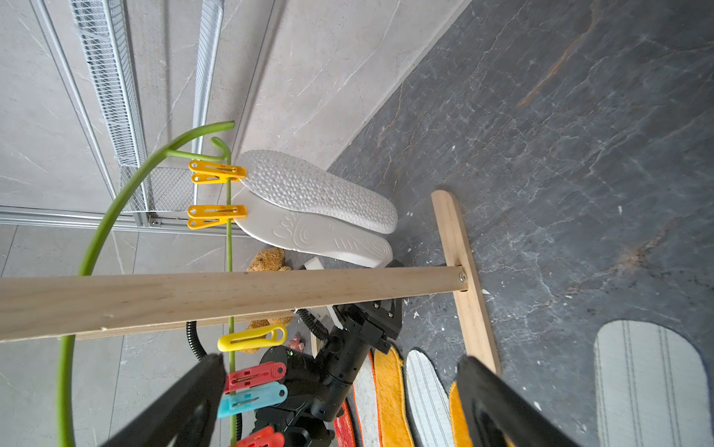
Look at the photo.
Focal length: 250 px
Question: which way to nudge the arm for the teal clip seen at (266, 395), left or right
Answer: left

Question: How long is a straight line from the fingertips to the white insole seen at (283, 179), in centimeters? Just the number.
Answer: 24.9

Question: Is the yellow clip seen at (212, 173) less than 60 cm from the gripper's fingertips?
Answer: Yes

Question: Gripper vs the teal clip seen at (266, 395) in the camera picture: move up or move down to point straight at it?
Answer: down

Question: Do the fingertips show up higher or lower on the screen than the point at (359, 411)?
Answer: Higher

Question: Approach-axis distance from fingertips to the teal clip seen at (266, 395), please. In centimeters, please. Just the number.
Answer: 6.6

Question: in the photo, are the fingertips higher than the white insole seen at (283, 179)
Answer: No

